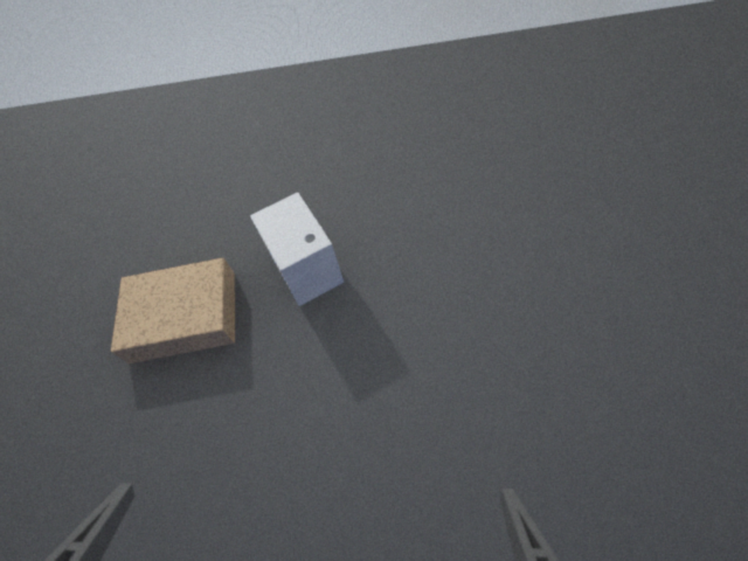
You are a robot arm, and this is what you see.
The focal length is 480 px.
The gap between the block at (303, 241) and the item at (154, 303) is 0.037 metres.
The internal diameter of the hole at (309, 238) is 0.009 metres.
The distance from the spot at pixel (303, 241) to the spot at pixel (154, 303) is 0.139 metres.
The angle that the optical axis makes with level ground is 58°.
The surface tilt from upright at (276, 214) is 90°.
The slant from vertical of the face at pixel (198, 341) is 0°.
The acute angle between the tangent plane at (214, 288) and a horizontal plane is 0°.
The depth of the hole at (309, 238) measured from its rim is 0.006 metres.
